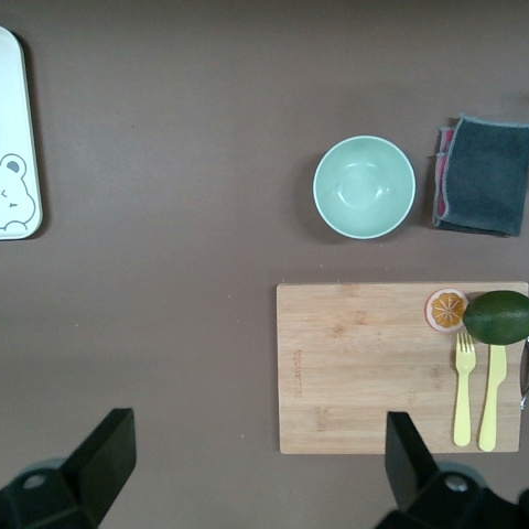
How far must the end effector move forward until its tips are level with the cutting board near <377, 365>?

About 15.6 inches.

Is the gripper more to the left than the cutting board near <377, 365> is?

Yes.

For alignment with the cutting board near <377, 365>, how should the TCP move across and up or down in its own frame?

Right by 5.1 inches, down by 4.7 inches.

